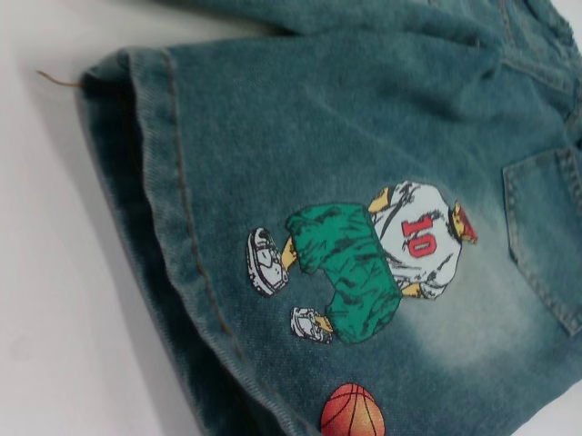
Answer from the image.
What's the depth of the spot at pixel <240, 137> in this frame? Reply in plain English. The estimated depth of the spot at pixel <240, 137> from the camera is 21.2 cm.
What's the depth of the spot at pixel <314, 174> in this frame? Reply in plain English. The estimated depth of the spot at pixel <314, 174> from the camera is 23.3 cm.
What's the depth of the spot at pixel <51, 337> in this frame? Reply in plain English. The estimated depth of the spot at pixel <51, 337> from the camera is 14.8 cm.
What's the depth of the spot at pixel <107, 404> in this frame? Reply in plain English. The estimated depth of the spot at pixel <107, 404> from the camera is 15.2 cm.
